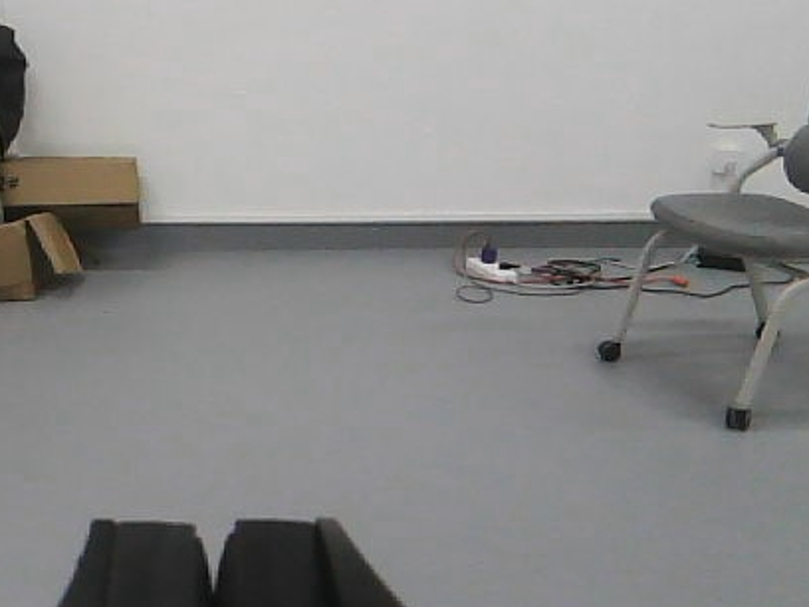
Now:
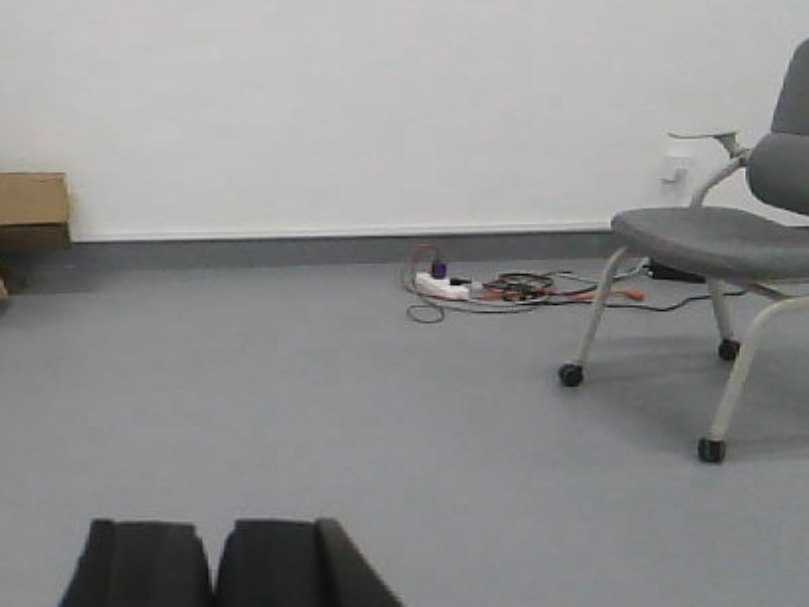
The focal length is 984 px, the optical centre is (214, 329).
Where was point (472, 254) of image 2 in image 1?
[523, 241]
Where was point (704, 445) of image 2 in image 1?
[730, 413]
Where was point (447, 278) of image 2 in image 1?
[496, 263]
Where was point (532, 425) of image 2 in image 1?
[568, 394]
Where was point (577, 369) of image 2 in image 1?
[615, 346]
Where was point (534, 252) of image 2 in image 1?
[583, 241]
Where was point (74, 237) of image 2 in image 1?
[144, 217]
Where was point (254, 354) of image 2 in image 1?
[310, 326]
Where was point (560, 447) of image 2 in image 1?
[593, 413]
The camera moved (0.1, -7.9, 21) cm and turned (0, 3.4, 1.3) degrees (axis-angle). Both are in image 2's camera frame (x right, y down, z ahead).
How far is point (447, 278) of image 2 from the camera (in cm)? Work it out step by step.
Match in image 1: (496, 263)
Lens distortion: small
Corrected for the turn = (496, 263) rotated by (0, -3.4, -1.3) degrees = (432, 258)
Disparity in y = 258 - 278 = -20 px
Pixels from centre = 258 - 329 = -71 px
Depth = (focal length · move down - pixels from centre · move ahead) / disparity = (984 · (-7.9) - (-71) · 21) / (-20) = (-7773.6 - (-1491)) / (-20) = -6282.6 / (-20) = 314.1 cm
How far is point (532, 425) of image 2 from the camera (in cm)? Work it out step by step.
Match in image 1: (568, 394)
Lens distortion: small
Corrected for the turn = (568, 394) rotated by (0, -3.4, -1.3) degrees = (505, 386)
Disparity in y = 386 - 425 = -39 px
Pixels from centre = 386 - 329 = 57 px
Depth = (focal length · move down - pixels from centre · move ahead) / disparity = (984 · (-7.9) - 57 · 21) / (-39) = (-7773.6 - 1197) / (-39) = -8970.6 / (-39) = 230.0 cm
